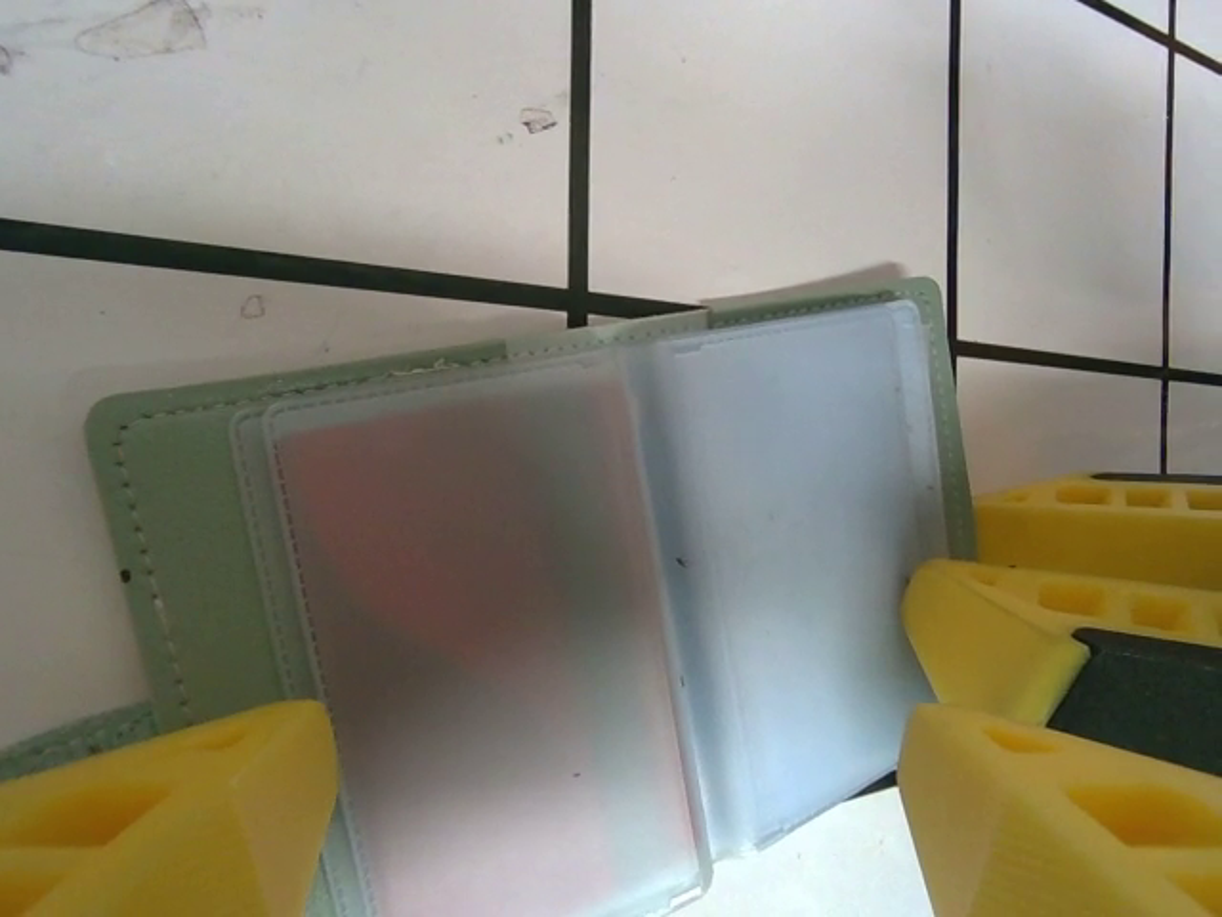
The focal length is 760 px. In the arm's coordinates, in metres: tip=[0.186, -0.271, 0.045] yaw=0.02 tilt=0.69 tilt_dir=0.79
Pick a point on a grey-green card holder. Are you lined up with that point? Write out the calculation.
Grey-green card holder: pixel (573, 591)
Where the gripper would land if lowered straight down: (521, 679)
Gap right in the image ≈ 0.009 m
Gap up in the image ≈ 0.013 m
Image right, in the arm's axes = (cos(yaw), sin(yaw)) = (cos(0.02), sin(0.02)) = (1.000, 0.020)
Image up, in the arm's axes = (-sin(yaw), cos(yaw)) = (-0.020, 1.000)
Move = gap right × image right + gap up × image up = 0.009 × (1.000, 0.020) + 0.013 × (-0.020, 1.000) = (0.009, 0.013) m
Target = tip + move = (0.186, -0.271) + (0.009, 0.013) = (0.195, -0.258) m
Length of the move = √(0.009² + 0.013²) = 0.016 m
Lined up (within 0.02 m)? 0.016 < 0.02, so yes
